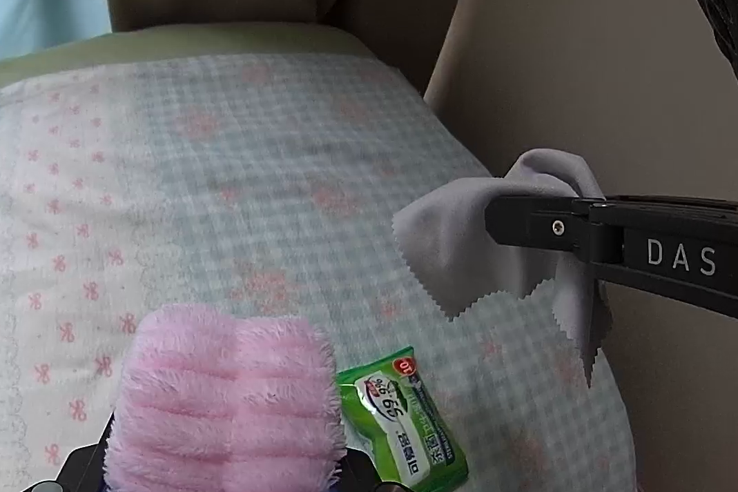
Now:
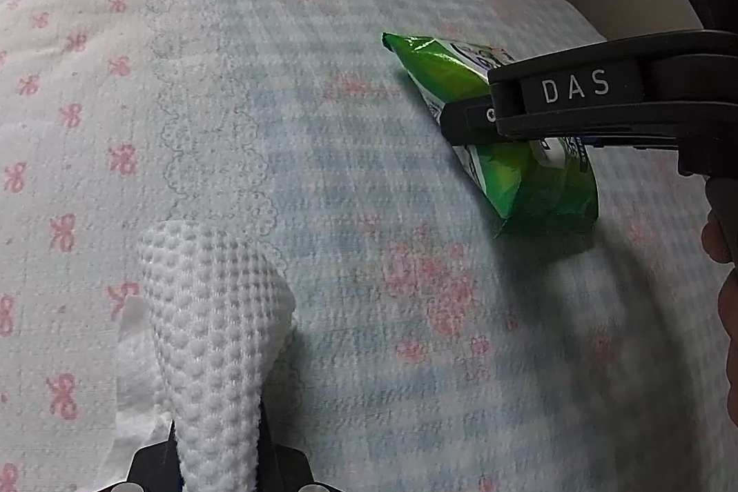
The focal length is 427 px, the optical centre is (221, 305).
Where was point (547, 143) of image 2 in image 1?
[419, 472]
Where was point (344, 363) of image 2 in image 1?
out of view
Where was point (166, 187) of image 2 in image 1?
out of view
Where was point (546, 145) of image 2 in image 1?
[418, 474]
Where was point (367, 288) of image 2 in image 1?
out of view
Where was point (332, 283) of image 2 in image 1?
out of view
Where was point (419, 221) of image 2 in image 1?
out of view
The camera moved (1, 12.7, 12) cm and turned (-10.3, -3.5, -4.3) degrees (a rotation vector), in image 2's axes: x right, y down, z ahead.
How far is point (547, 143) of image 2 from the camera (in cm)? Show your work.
Match in image 1: (419, 472)
Lens distortion: too large to triangulate
Depth ≈ 11.2 cm
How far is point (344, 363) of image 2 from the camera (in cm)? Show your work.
Match in image 1: out of view, so can't triangulate
Depth ≈ 13.4 cm
